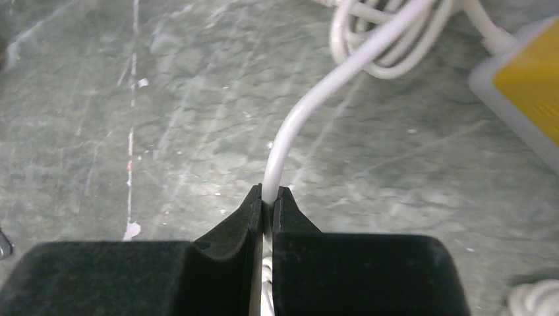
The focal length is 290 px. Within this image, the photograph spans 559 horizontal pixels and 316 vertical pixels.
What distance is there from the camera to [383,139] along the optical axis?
19.9cm

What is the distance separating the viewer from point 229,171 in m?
0.223

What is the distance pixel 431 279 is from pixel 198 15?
222mm

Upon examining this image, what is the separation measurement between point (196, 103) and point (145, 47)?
57mm

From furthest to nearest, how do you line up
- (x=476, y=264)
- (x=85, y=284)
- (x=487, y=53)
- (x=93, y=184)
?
(x=93, y=184) > (x=476, y=264) > (x=487, y=53) > (x=85, y=284)

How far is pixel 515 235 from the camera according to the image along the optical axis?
0.642ft

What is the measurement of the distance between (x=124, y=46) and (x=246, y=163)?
13.0 centimetres

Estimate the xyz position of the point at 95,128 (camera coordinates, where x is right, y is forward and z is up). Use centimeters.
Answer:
(-15.7, 23.5, 2.4)

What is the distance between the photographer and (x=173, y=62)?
0.214 metres

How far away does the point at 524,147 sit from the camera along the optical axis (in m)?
0.185

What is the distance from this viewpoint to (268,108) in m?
0.208

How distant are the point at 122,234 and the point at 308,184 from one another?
0.564 ft

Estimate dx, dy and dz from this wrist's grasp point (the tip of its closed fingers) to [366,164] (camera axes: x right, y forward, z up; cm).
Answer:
(6.4, 5.4, 1.3)

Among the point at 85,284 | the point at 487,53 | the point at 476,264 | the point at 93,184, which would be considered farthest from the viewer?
the point at 93,184

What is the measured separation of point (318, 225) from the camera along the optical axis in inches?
8.60

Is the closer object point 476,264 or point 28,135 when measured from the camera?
point 476,264

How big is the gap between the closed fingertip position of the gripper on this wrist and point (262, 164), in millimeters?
70

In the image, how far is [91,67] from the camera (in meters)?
0.226

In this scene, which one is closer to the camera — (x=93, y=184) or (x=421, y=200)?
(x=421, y=200)

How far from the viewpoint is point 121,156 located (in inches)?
9.30

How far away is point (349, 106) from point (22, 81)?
271 millimetres

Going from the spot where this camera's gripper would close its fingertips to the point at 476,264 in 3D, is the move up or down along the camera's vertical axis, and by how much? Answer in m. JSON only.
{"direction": "down", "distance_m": 0.059}

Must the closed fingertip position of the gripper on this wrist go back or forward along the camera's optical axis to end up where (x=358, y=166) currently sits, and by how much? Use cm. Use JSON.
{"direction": "forward", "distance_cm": 5.6}

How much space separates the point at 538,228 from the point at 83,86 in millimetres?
354

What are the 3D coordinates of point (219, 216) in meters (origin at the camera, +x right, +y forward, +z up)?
(-0.052, 0.231, -0.048)

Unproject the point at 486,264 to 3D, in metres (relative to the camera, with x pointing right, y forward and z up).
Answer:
(0.144, 0.203, -0.077)

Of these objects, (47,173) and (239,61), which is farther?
(47,173)
